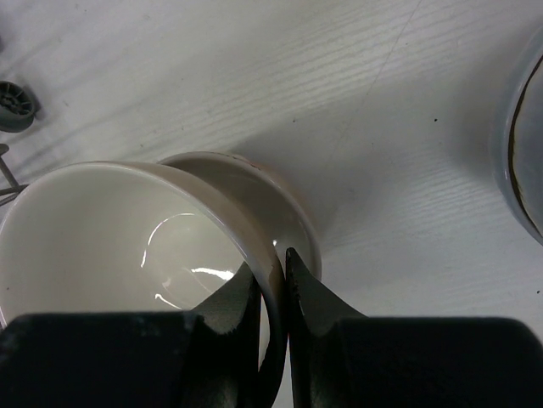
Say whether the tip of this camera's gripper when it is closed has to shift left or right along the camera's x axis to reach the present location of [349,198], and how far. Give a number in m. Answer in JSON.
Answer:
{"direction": "right", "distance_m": 0.045}

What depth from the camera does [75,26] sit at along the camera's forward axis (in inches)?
8.47

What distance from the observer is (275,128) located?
204mm

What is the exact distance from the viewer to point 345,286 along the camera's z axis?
0.743ft

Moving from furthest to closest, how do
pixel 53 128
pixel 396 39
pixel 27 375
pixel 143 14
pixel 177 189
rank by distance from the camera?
pixel 53 128
pixel 143 14
pixel 396 39
pixel 177 189
pixel 27 375

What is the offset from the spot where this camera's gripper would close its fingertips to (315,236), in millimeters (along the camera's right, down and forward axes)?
(24, -1, 56)

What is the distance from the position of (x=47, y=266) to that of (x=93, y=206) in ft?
0.105

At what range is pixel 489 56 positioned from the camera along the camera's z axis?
0.165m

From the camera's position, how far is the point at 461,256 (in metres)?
0.201

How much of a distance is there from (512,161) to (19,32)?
0.301 m

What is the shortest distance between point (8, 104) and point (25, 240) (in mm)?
151

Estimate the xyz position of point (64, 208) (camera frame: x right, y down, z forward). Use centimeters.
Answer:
(-8.6, 0.0, 13.4)

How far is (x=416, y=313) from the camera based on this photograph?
8.65 inches

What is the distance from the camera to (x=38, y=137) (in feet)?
0.823

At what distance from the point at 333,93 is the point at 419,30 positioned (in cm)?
5.3

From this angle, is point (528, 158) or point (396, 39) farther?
point (396, 39)

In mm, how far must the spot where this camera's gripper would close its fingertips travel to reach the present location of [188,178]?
54

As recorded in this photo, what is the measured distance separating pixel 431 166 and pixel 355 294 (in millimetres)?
97

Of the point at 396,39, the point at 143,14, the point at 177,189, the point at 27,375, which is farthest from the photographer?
the point at 143,14

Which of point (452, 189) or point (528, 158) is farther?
point (452, 189)

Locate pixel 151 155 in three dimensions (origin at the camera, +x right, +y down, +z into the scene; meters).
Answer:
(-0.088, -0.038, 0.231)

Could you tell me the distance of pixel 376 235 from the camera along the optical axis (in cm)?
20.9

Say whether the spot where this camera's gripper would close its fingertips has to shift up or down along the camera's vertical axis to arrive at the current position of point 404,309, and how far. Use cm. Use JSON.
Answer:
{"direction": "down", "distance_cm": 4.9}

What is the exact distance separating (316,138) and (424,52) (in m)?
0.072

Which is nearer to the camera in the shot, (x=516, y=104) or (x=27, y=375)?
(x=27, y=375)

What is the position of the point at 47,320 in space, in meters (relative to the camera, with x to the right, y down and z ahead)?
(-0.024, 0.011, 0.034)

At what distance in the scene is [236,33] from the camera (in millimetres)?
192
